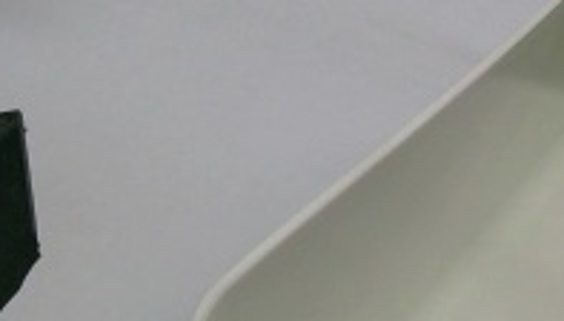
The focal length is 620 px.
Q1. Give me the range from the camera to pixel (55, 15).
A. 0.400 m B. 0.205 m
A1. A

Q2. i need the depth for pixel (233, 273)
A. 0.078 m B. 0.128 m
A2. B

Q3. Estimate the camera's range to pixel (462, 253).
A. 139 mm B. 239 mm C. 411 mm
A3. B

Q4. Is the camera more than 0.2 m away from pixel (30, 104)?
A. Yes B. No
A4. A

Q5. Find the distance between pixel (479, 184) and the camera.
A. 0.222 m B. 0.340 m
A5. A

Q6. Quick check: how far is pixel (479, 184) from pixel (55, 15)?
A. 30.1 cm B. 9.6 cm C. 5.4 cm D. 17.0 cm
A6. A

